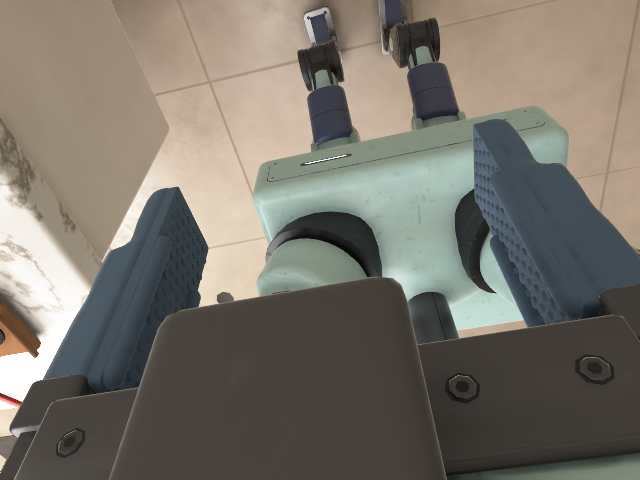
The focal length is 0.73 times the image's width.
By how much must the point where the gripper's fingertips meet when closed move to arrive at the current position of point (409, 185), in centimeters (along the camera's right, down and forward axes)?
(10.4, -4.9, 40.1)

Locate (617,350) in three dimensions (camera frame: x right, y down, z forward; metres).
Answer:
(0.041, 0.015, 0.065)

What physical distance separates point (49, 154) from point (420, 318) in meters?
0.548

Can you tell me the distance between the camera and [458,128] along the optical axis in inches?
22.89

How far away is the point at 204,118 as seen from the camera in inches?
57.16

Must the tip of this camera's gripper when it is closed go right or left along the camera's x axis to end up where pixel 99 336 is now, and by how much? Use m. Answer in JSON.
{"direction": "left", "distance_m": 0.053}

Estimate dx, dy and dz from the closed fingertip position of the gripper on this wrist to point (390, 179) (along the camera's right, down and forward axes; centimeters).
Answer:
(8.0, -5.5, 39.7)

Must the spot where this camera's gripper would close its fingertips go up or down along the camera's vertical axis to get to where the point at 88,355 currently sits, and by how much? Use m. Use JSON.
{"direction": "down", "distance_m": 0.041}

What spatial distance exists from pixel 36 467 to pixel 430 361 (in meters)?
0.062

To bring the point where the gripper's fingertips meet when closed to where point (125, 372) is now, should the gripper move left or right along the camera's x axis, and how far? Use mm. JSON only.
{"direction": "left", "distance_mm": 45}

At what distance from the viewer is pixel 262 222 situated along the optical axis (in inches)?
23.39

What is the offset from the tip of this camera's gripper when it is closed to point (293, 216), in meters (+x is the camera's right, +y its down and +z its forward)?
(-0.036, -0.013, 0.426)

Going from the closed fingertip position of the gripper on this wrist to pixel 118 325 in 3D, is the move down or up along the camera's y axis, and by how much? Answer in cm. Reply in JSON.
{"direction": "down", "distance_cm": 3.6}

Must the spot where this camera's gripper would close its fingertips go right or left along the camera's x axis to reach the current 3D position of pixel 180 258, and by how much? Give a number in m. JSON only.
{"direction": "left", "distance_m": 0.046}

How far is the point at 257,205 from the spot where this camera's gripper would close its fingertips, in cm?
42.9

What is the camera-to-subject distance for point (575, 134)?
150.5cm

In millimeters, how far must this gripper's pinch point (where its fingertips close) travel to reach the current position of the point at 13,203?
549

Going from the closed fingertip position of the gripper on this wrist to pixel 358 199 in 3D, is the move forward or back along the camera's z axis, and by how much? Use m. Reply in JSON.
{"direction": "forward", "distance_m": 0.412}

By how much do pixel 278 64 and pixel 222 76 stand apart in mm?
169

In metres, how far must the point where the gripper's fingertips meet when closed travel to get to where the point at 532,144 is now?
0.451
